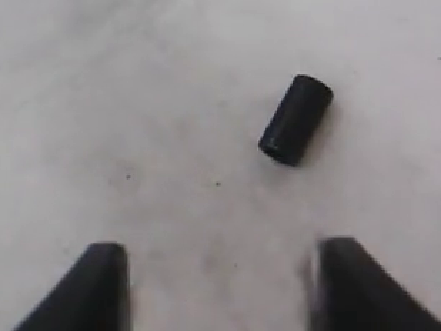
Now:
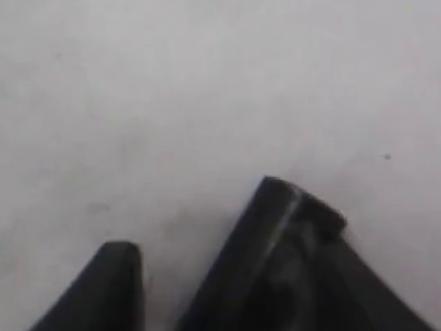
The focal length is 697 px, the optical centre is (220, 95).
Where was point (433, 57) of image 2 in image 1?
[387, 26]
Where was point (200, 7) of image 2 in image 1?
[273, 15]
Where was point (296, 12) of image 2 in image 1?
[318, 12]
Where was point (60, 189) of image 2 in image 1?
[213, 96]
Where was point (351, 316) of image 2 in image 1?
on the gripper
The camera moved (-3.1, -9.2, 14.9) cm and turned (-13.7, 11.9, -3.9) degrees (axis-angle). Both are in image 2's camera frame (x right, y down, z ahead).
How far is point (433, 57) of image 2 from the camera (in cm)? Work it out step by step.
Same point in image 1: (387, 26)
Lens distortion: small
Without the rotation = (387, 26) rotated by (13.7, -11.9, 3.9) degrees = (253, -138)
Parallax in y = -138 - 57 = -195 px
Pixels from centre = -138 - 95 = -233 px
Depth = (focal length · move down - pixels from centre · move ahead) / parallax = (697 · (-9.2) - (-233) · 14.9) / (-195) = (-6412.4 - (-3471.7)) / (-195) = -2940.7 / (-195) = 15.1 cm
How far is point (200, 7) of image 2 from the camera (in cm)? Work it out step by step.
Same point in image 1: (273, 15)
Lens distortion: small
Without the rotation = (273, 15) rotated by (13.7, -11.9, 3.9) degrees = (138, -164)
Parallax in y = -164 - 7 = -171 px
Pixels from centre = -164 - 95 = -259 px
Depth = (focal length · move down - pixels from centre · move ahead) / parallax = (697 · (-9.2) - (-259) · 14.9) / (-171) = (-6412.4 - (-3859.1)) / (-171) = -2553.3 / (-171) = 14.9 cm
